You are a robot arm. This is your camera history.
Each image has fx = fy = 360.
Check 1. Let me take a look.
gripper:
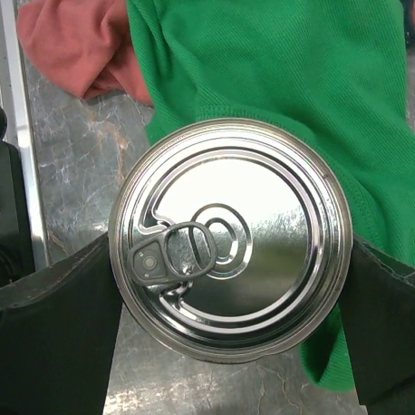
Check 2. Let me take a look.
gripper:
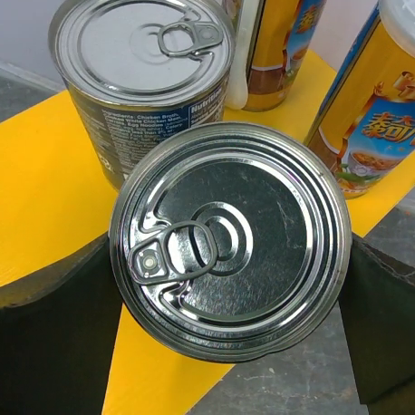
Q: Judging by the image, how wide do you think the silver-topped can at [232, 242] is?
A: ~3.3 in.
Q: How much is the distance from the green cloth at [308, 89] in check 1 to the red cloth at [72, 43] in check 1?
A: ~6.0 in.
